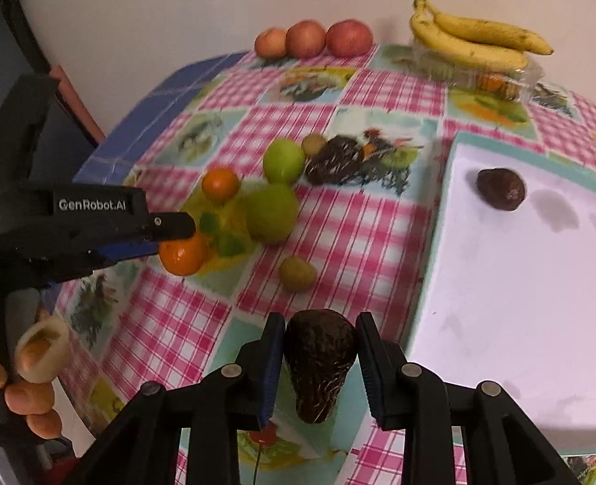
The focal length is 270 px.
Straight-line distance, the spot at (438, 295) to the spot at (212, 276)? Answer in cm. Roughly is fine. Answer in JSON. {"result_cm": 17}
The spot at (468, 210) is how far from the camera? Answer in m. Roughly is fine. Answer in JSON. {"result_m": 0.18}
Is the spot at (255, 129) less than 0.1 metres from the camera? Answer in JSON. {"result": false}
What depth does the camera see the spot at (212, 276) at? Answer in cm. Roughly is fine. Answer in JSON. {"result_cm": 21}
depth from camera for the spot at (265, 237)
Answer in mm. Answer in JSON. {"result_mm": 190}
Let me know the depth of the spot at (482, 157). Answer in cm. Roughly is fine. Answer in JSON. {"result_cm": 19}
